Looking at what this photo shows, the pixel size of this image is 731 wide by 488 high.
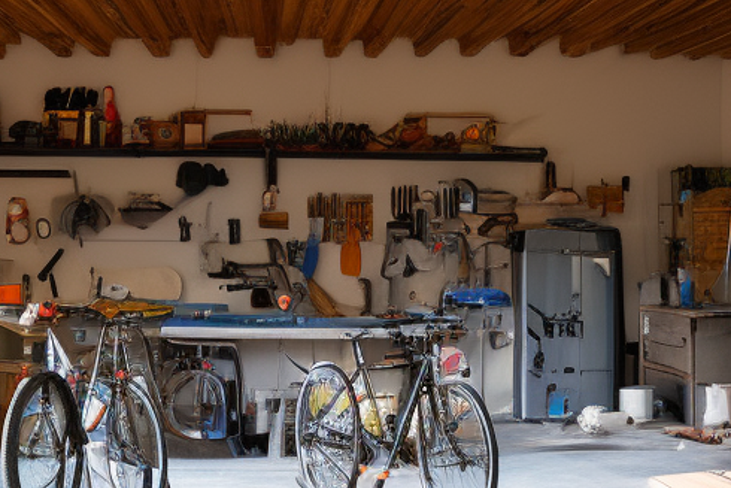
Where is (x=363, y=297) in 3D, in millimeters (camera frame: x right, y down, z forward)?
(-20, 445, 7888)

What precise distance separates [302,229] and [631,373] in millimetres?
3017

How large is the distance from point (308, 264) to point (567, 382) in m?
2.30

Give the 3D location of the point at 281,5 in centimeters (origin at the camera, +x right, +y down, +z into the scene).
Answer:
(-59, -165, 663)

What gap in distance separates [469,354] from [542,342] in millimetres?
613

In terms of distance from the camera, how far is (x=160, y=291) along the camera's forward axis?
7737mm

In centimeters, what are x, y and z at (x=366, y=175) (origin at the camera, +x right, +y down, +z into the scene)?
(0, -57, 795)

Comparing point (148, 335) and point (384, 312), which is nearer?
point (148, 335)

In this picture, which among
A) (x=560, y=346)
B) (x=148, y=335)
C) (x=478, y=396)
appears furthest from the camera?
(x=560, y=346)

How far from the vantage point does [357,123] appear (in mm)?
8000

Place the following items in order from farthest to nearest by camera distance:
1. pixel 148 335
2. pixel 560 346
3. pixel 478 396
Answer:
pixel 560 346
pixel 148 335
pixel 478 396

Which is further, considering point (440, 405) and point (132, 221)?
point (132, 221)

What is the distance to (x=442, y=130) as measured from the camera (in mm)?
8095

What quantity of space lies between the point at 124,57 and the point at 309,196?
6.30 feet

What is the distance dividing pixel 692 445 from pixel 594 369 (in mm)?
1373

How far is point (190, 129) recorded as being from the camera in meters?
7.77

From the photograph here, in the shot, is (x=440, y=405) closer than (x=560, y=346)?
Yes

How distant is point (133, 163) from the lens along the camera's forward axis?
781 centimetres

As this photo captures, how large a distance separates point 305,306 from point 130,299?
4.63 feet

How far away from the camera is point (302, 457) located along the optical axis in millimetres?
4826

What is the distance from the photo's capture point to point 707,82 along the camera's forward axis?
8.38 meters

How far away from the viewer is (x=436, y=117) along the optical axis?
804 centimetres

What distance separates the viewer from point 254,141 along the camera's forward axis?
778 centimetres
